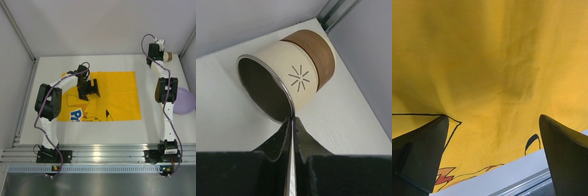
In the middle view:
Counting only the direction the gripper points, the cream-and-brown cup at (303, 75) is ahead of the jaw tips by 23 millimetres.
